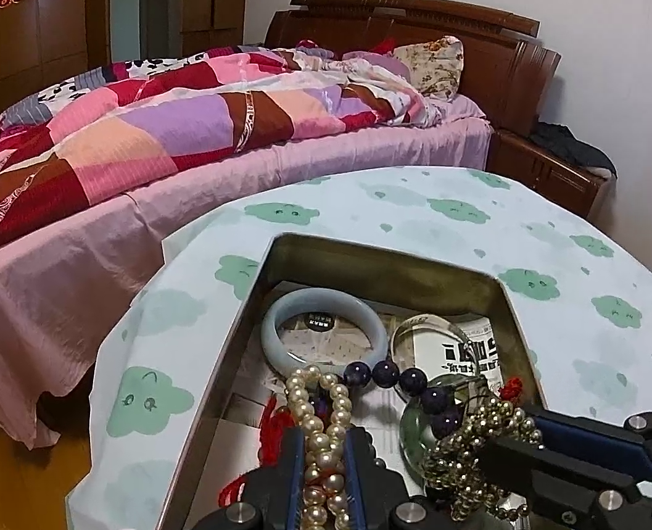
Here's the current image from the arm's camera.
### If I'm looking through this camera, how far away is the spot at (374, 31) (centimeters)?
~192.5 centimeters.

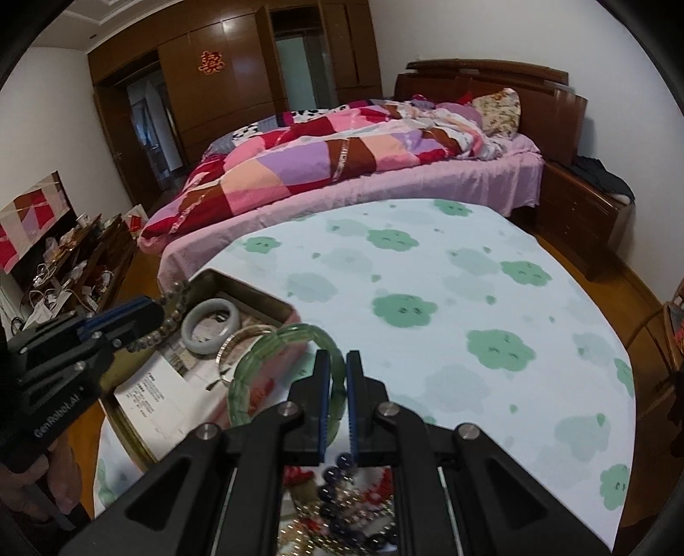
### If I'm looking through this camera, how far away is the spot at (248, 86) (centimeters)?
~223.7 centimeters.

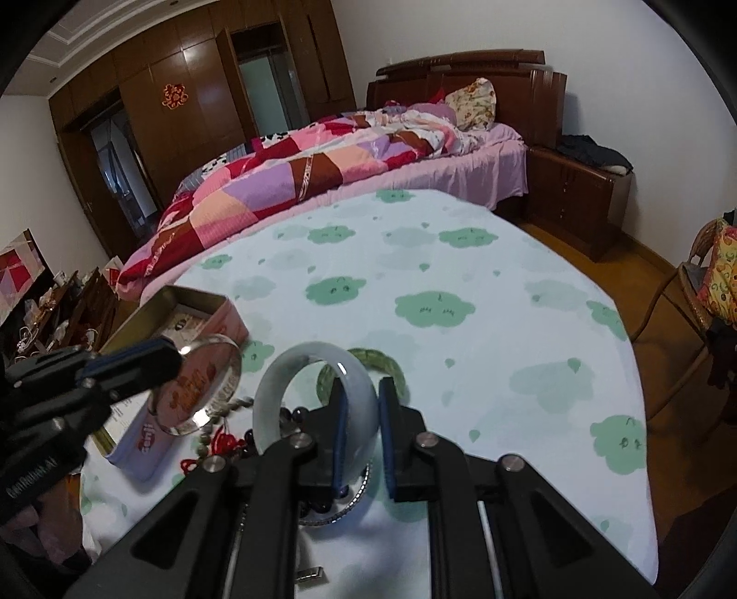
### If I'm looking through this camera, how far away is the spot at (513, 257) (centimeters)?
~26.5 centimeters.

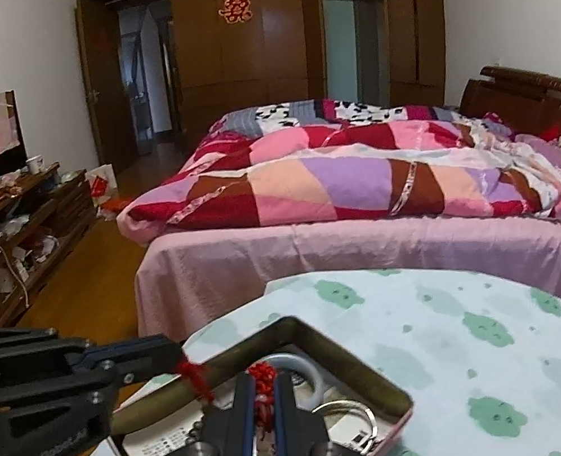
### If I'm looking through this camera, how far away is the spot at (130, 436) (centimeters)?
~21.9 centimeters.

